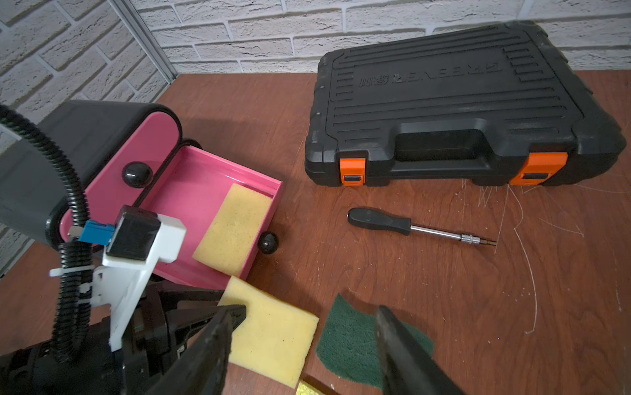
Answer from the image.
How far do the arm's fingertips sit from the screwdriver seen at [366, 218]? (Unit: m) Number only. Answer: 0.237
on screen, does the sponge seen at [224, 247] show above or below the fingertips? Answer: above
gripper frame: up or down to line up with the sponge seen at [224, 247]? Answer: down
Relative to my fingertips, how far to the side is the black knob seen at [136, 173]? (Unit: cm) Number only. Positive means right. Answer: -20.3
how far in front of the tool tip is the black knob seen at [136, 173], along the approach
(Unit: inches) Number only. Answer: 7.2
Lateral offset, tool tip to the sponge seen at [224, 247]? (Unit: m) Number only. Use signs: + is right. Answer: -0.115
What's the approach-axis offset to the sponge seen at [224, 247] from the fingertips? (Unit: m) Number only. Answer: 0.186
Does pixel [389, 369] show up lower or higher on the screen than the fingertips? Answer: lower
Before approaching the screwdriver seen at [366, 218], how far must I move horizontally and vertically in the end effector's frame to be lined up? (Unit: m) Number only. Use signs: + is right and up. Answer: 0.087, -0.082
